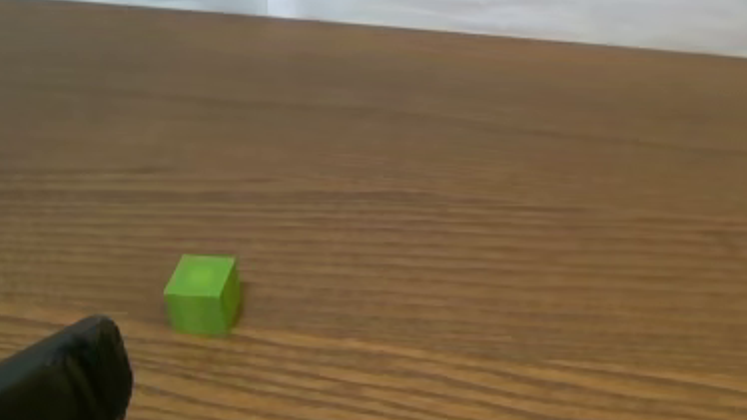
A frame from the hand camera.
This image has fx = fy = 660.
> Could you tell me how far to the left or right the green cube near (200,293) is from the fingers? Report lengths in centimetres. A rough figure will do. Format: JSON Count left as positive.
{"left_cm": 12}
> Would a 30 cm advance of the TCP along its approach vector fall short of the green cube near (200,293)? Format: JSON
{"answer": false}
